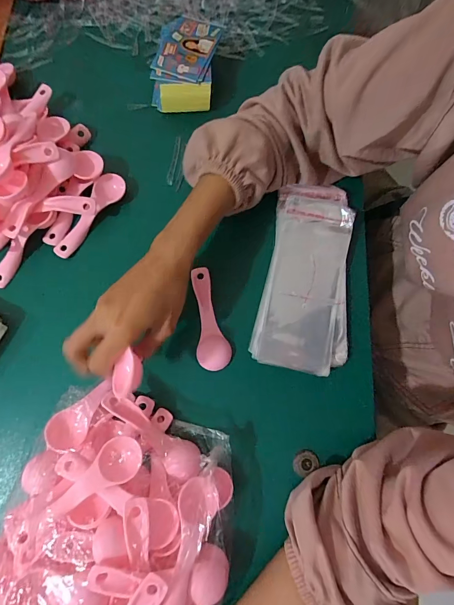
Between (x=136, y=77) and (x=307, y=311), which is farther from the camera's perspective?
(x=136, y=77)

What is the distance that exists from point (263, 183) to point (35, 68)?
365 millimetres

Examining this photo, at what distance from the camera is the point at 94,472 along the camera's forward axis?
0.274 m

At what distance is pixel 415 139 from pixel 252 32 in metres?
0.291

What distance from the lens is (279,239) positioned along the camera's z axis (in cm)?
36.1

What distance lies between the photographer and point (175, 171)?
0.393 metres

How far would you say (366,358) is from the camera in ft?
1.248

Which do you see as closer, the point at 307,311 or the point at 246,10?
the point at 307,311

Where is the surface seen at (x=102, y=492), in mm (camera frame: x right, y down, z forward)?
(-102, 156, 269)

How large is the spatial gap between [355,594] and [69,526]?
0.737 ft

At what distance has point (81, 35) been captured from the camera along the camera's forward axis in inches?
17.70

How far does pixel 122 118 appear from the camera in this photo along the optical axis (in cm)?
41.9

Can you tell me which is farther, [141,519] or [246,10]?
[246,10]

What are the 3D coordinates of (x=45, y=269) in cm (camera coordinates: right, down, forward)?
(-20.4, -3.8, 37.0)

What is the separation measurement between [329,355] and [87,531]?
0.262 metres

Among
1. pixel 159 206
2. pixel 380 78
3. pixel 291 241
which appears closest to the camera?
pixel 380 78

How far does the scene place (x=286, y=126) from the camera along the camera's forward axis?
0.312 metres

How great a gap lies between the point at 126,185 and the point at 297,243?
212mm

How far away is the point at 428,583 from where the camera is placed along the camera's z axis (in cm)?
22.4

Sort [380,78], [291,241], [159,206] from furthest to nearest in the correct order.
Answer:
[159,206] > [291,241] > [380,78]

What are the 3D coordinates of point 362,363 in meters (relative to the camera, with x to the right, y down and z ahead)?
(0.156, 0.071, 0.380)

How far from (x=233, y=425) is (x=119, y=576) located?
0.484 ft

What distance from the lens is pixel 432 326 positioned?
40.1 centimetres
